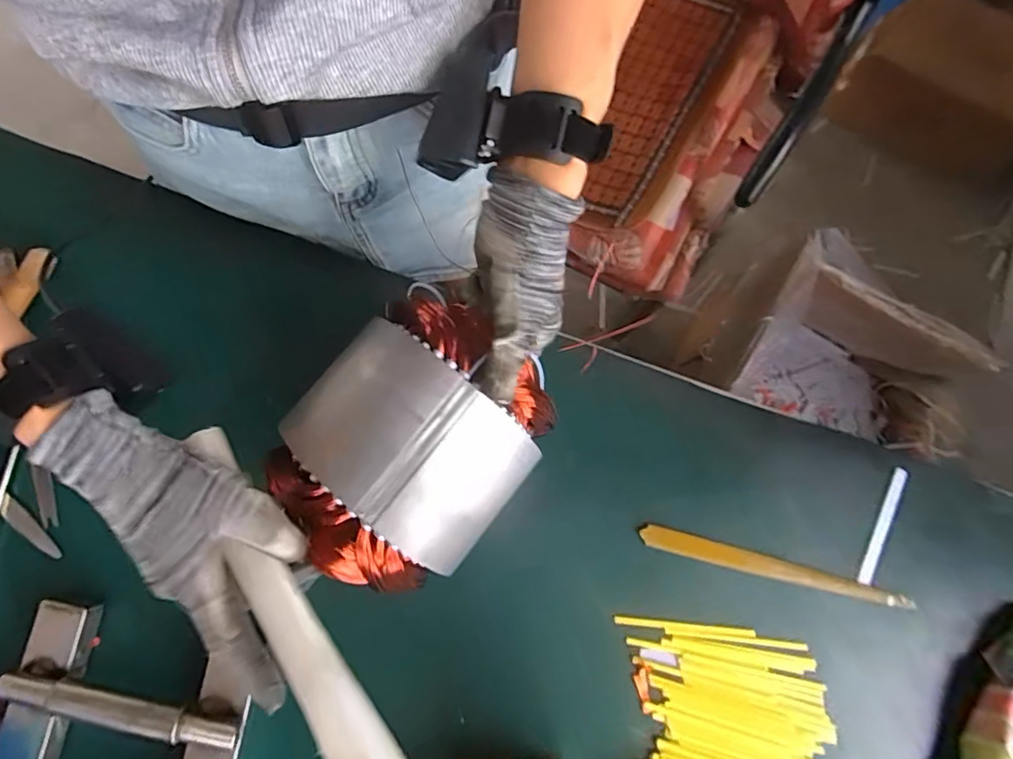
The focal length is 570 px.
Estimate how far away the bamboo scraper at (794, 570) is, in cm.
45.8
